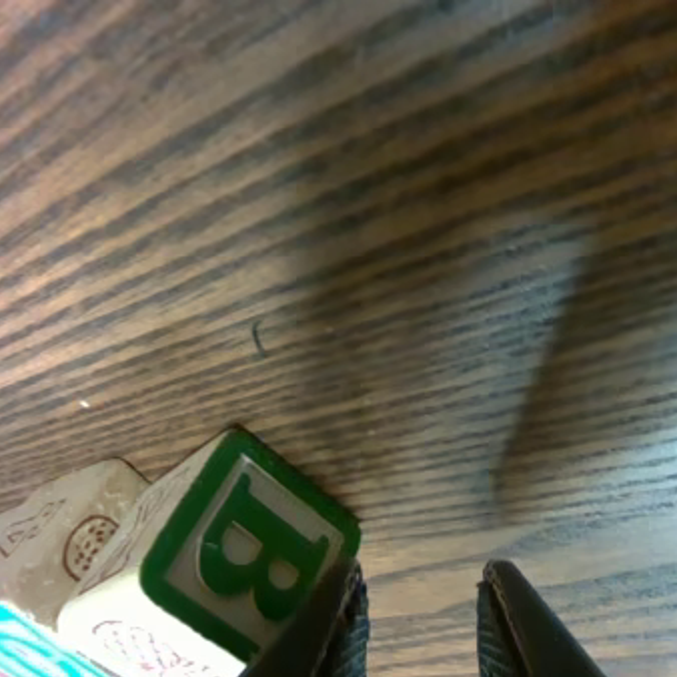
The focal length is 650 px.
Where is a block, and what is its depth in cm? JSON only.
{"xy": [235, 533], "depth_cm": 9.8}
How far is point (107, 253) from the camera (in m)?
0.087
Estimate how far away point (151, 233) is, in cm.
8.3
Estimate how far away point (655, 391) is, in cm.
7.8
